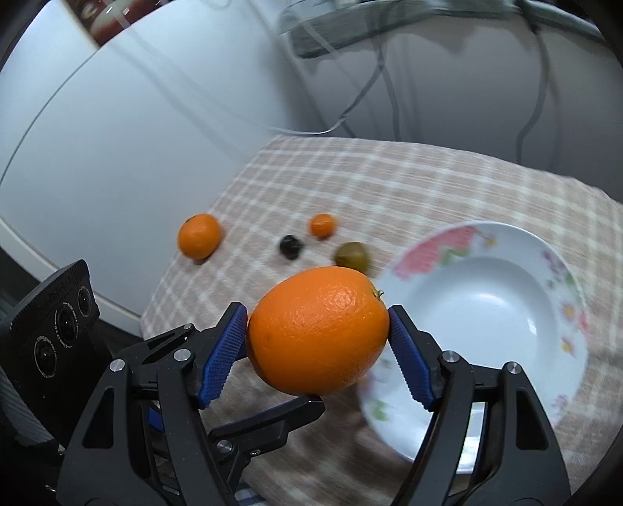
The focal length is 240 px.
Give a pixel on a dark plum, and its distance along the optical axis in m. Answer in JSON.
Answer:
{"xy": [291, 246], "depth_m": 0.255}

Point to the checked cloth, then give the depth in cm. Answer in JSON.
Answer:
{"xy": [389, 182], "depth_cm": 26.2}

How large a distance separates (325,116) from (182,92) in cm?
35.2

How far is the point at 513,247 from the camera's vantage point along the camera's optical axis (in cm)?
13.7

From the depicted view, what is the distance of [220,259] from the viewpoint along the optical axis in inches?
12.63

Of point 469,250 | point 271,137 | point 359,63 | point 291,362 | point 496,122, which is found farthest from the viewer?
point 271,137

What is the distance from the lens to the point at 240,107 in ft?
1.329

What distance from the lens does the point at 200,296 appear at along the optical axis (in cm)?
29.8

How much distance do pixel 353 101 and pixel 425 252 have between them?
0.424 metres

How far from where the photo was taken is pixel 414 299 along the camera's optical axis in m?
0.166

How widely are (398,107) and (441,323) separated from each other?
0.418 m

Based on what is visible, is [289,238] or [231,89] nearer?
[289,238]

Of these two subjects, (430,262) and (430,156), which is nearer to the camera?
(430,262)

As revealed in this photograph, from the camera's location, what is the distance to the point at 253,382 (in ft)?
0.649

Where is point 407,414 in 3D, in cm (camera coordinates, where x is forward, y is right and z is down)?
(11.8, 6.1, 10.9)

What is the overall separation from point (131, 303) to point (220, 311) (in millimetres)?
261

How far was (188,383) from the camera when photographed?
0.196 feet

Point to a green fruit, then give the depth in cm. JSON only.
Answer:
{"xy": [352, 255], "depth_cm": 20.1}

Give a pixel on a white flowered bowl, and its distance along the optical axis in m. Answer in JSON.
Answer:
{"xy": [486, 311], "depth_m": 0.142}

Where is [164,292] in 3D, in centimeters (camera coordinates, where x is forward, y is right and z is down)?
(34.6, -25.1, 7.9)

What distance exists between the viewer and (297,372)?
0.086 metres
